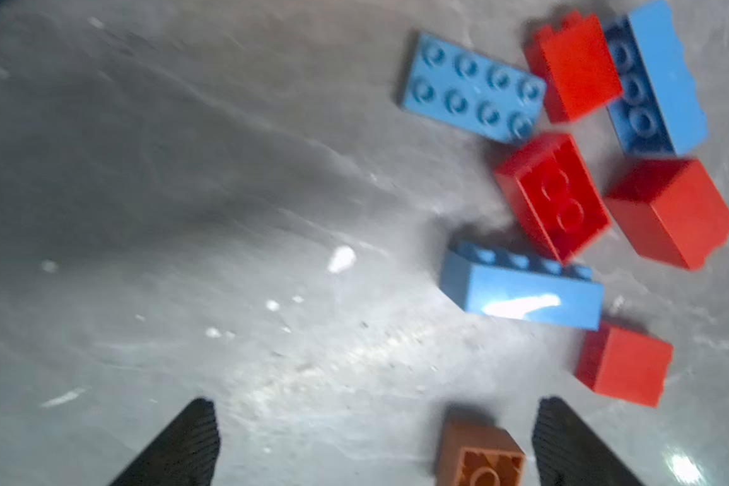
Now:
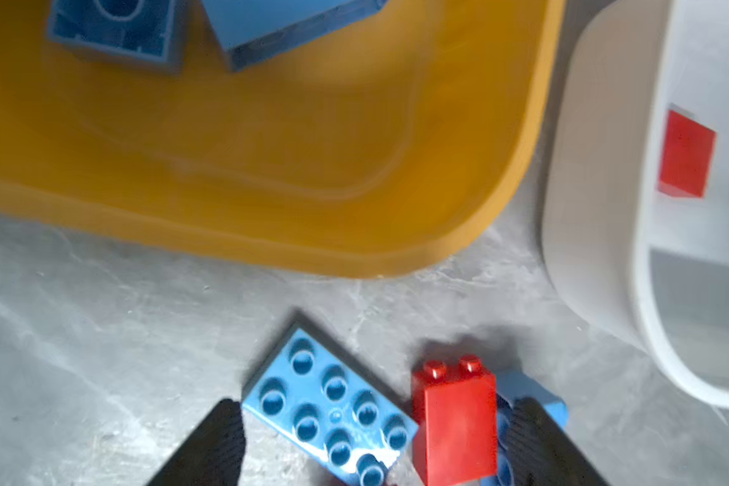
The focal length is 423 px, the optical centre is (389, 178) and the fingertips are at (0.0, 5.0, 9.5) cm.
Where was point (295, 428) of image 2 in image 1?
[449, 109]
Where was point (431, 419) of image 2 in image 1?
[555, 65]
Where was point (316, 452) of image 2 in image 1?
[471, 124]
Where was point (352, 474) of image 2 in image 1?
[506, 131]
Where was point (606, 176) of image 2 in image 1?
out of view
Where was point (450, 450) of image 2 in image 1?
[579, 85]
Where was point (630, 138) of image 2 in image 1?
out of view
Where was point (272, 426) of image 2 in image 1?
[432, 113]
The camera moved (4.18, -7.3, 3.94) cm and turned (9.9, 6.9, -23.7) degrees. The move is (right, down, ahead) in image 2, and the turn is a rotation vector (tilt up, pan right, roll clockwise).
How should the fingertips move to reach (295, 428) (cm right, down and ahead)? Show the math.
In image 1: (449, 109)
Lens distortion: small, but non-square pixels can throw off triangulation
Estimated depth ≈ 15.3 cm
Right of the camera ≈ -3.4 cm
Down from the camera ≈ 8.4 cm
Offset = (right, down, depth) − fingertips = (-3.4, 8.4, 15.3) − (0.0, 5.0, 9.5) = (-3.4, 3.4, 5.8) cm
Would closing now pinch that exact spot? no
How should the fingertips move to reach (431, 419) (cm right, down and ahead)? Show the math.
In image 1: (555, 65)
Lens distortion: small, but non-square pixels can throw off triangulation
Estimated depth ≈ 16.6 cm
Right of the camera ≈ 1.7 cm
Down from the camera ≈ 8.8 cm
Offset = (right, down, depth) − fingertips = (1.7, 8.8, 16.6) − (0.0, 5.0, 9.5) = (1.7, 3.8, 7.1) cm
Would closing now pinch that exact spot? no
